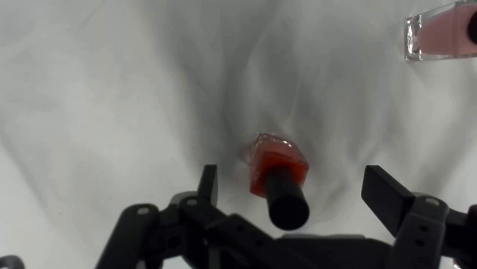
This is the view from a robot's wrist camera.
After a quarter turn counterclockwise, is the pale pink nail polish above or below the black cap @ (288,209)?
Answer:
Above.
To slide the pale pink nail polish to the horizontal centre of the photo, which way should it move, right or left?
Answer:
Left.
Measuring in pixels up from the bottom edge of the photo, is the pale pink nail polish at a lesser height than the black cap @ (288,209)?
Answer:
No.
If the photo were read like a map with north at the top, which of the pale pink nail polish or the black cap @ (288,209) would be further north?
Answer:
The pale pink nail polish.
